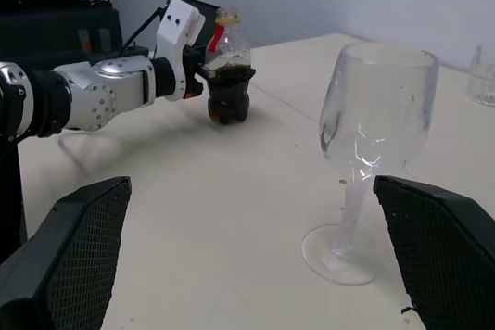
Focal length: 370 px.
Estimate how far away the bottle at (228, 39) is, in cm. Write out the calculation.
Actual size ≈ 7.4 cm
Opposite edges: (228, 8), (228, 67)
Size in the image = 67 - 8 = 59 px
Depth = focal length · actual size / size in the image = 370 · 7.4 / 59 = 46.4 cm
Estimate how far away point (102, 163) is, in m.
0.436
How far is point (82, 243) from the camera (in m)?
0.071
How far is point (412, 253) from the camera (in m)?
0.085
